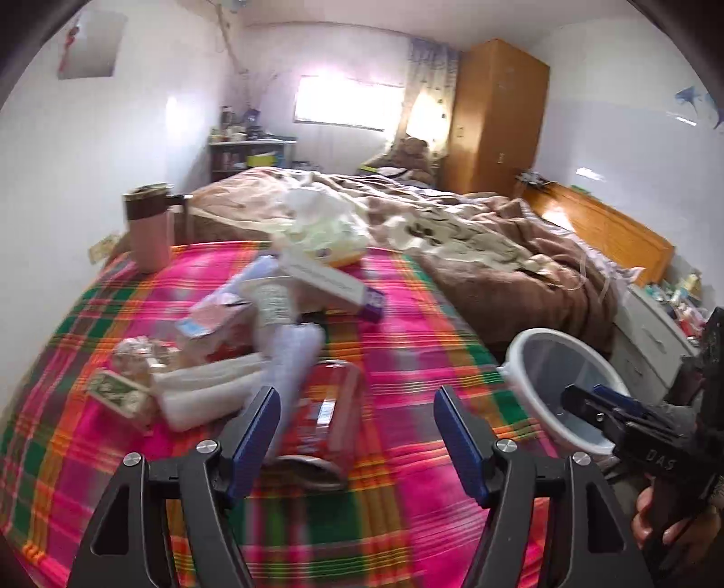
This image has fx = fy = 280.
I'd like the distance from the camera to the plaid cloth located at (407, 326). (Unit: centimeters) 33.4
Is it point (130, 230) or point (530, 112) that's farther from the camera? point (530, 112)
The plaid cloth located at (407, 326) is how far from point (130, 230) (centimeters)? 43.4
